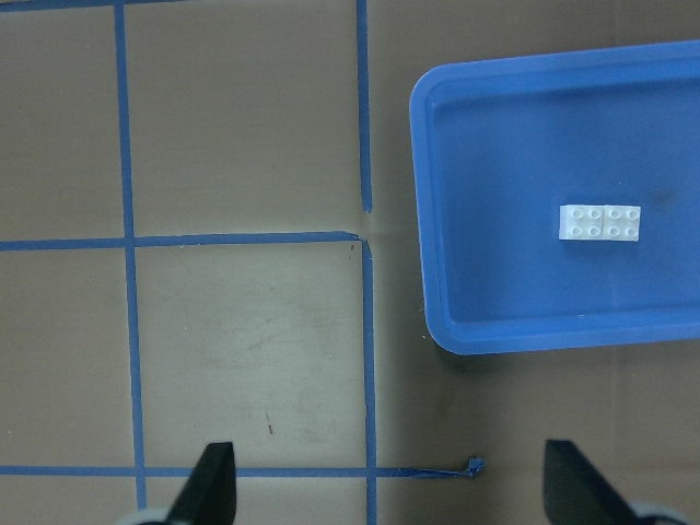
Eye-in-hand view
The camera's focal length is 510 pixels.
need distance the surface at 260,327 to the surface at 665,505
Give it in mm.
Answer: The 3D distance between the surface at 260,327 and the surface at 665,505 comes to 438 mm.
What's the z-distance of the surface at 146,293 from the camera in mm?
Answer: The range from the camera to the surface at 146,293 is 518 mm.
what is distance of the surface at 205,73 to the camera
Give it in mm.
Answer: The surface at 205,73 is at a depth of 502 mm.
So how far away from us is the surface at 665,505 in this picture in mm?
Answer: Seen from the camera, the surface at 665,505 lies at a depth of 498 mm.
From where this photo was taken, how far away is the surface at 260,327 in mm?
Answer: The estimated depth of the surface at 260,327 from the camera is 513 mm.
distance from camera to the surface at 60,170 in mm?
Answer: The surface at 60,170 appears at a camera distance of 517 mm.
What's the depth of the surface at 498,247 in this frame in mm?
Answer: From the viewpoint of this photo, the surface at 498,247 is 493 mm away.
